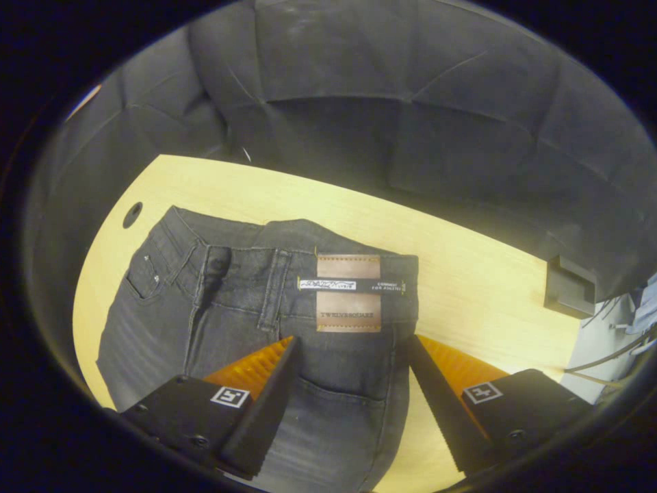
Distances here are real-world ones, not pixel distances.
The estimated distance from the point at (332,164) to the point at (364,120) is 20 cm.
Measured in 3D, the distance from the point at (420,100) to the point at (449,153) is 17 cm.
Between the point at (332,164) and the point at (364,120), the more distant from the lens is the point at (332,164).
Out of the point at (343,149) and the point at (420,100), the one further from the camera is the point at (343,149).
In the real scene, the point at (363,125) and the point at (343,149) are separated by 10 cm, point to point.
